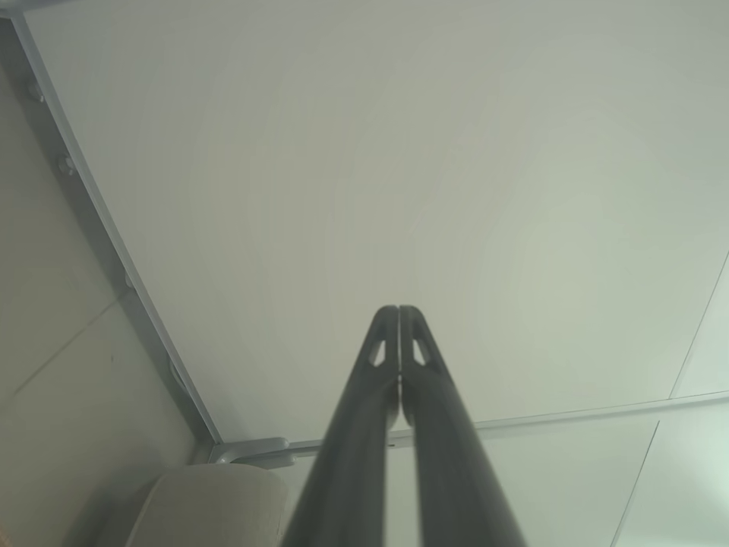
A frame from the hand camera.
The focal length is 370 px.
**quick q: point (28, 477) under 230 millimeters from the cam?**
no

**So how far away from us is point (610, 437) in this picture (millimeters)?**
Close to 920 millimeters.

**How far from the camera would you say point (307, 253) is (millimeters)?**
Depth: 705 millimeters.

**i need the depth for point (73, 74)
(Unit: millimeters)**
Point (73, 74) sits about 579 millimeters away.

**Of the two, point (115, 387) and point (228, 393), which is closest to the camera?**
Pretty sure it's point (115, 387).

**For this image, determine the depth of point (333, 137). (Unit: millimeters)**
It's 606 millimeters away.

**Measure the straight-line distance from point (28, 477) to point (228, 393). (Unit: millimeters)**
378 millimeters or so.

**how far is it point (115, 387) to point (610, 437)
(Unit: millimeters)**
They're about 1186 millimeters apart.

